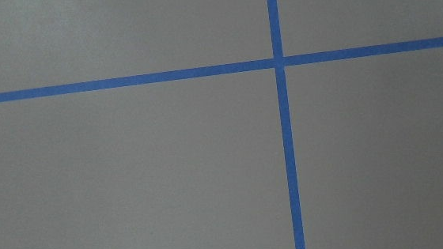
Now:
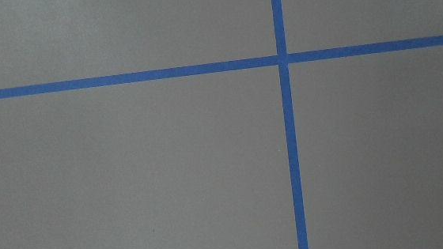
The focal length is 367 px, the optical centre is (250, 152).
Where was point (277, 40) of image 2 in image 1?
[273, 43]
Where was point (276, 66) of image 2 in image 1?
[272, 69]
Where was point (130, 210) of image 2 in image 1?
[128, 213]
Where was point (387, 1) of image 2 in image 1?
[382, 5]
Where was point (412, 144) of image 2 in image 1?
[408, 145]
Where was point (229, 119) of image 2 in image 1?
[226, 122]
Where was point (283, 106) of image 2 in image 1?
[280, 108]
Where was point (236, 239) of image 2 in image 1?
[233, 241]
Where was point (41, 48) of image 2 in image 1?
[39, 52]
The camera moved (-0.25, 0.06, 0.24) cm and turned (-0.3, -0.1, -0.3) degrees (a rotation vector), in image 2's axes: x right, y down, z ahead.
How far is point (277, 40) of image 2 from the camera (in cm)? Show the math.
In image 1: (273, 43)
Lens distortion: small
With the camera's turn undone = (273, 43) rotated by (0.3, 0.1, 0.3) degrees = (274, 41)
Shift in x = 274 − 277 = -3 px, too small to triangulate
Depth ≈ 38.3 cm
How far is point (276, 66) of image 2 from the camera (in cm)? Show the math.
In image 1: (272, 69)
Lens distortion: small
With the camera's turn undone = (272, 69) rotated by (0.3, 0.1, 0.3) degrees = (273, 67)
Shift in x = 273 − 276 = -3 px, too small to triangulate
Depth ≈ 38.3 cm
